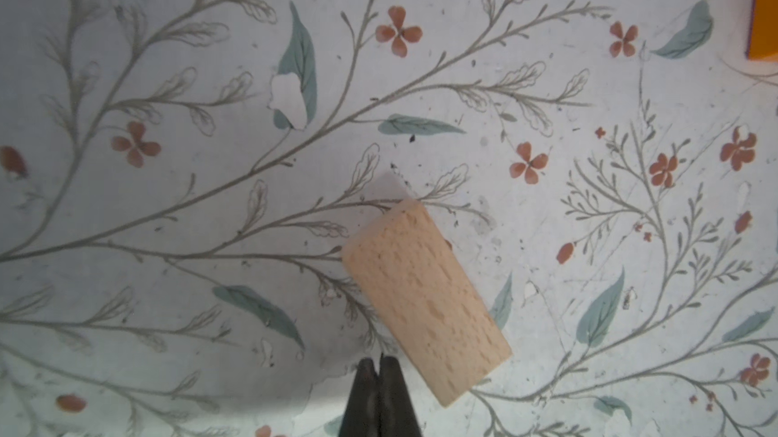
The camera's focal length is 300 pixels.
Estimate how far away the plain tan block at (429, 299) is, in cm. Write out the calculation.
Actual size ~ 2.9 cm
Edge pixels: (388, 328), (466, 275)
Apparent size = sqrt((466 - 388)**2 + (328 - 275)**2) = 94 px
Depth = focal length * actual size / apparent size = 300 * 2.9 / 94 = 9.3 cm
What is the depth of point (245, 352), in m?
0.103
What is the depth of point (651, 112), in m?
0.115
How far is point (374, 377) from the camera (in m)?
0.083
